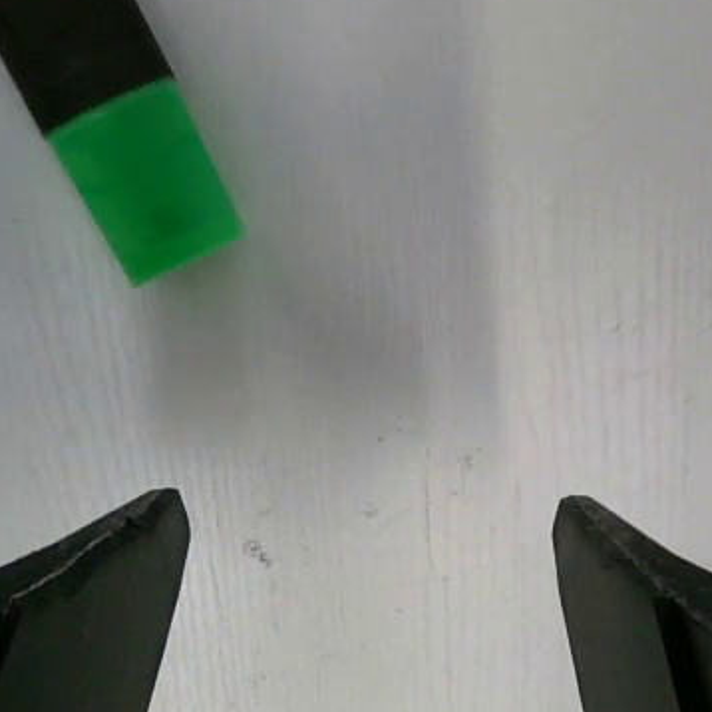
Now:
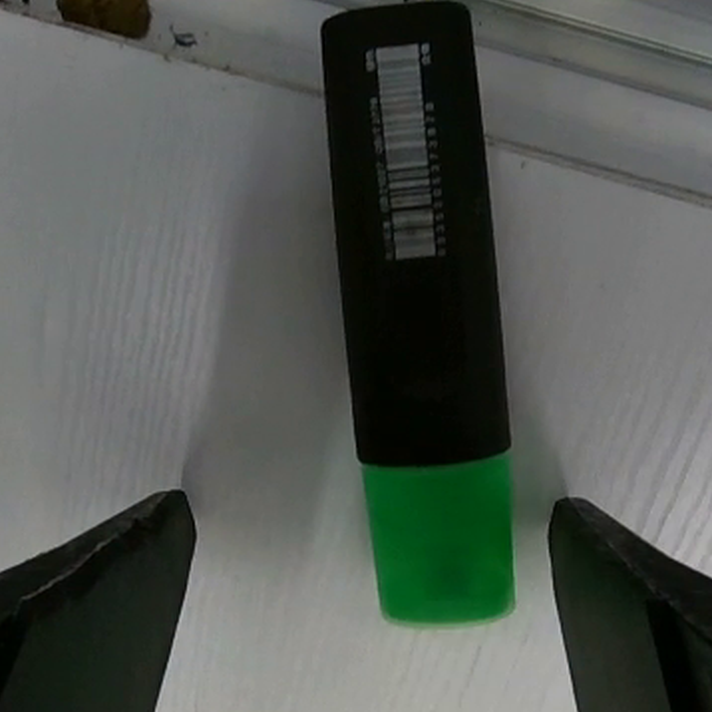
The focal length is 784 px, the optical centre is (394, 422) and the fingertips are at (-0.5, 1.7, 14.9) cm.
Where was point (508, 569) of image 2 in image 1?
[218, 188]
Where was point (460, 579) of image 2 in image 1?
[175, 218]
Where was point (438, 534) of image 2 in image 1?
[136, 177]
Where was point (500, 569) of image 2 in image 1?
[209, 192]
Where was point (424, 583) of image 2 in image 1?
[142, 235]
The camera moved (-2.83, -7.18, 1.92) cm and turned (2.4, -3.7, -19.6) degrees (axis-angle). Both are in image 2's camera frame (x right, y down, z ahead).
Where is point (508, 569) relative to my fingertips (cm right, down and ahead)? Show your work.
Match in image 1: (218, 188)
Lens distortion: small
With the camera's turn undone = (218, 188) rotated by (-2.4, 3.7, 19.6) degrees = (352, 189)
Shift in y = 189 - 569 = -380 px
Pixels from centre = 189 - 422 = -233 px
Depth = (focal length * move down - pixels from centre * move ahead) / shift = (784 * (-7.18) - (-233) * 1.92) / (-380) = (-5629.12 - (-447.36)) / (-380) = -5181.76 / (-380) = 13.6 cm
Right of the camera = (x - centre x) * depth / focal length = (508 - 394) * 13.6 / 784 = 2.0 cm
Down from the camera = (y - centre y) * depth / focal length = (569 - 422) * 13.6 / 784 = 2.6 cm
From the fingertips = (right, down, depth) - fingertips = (2.0, 2.6, 13.6) - (-0.5, 1.7, 14.9) = (2.5, 0.9, -1.3) cm
Between the fingers? maybe
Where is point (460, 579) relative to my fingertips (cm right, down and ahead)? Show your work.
Match in image 1: (175, 218)
Lens distortion: small
With the camera's turn undone = (175, 218) rotated by (-2.4, 3.7, 19.6) degrees = (303, 203)
Shift in y = 203 - 579 = -376 px
Pixels from centre = 203 - 422 = -219 px
Depth = (focal length * move down - pixels from centre * move ahead) / shift = (784 * (-7.18) - (-219) * 1.92) / (-376) = (-5629.12 - (-420.48)) / (-376) = -5208.64 / (-376) = 13.9 cm
Right of the camera = (x - centre x) * depth / focal length = (460 - 394) * 13.9 / 784 = 1.2 cm
Down from the camera = (y - centre y) * depth / focal length = (579 - 422) * 13.9 / 784 = 2.8 cm
From the fingertips = (right, down, depth) - fingertips = (1.2, 2.8, 13.9) - (-0.5, 1.7, 14.9) = (1.7, 1.1, -1.0) cm
Between the fingers? yes
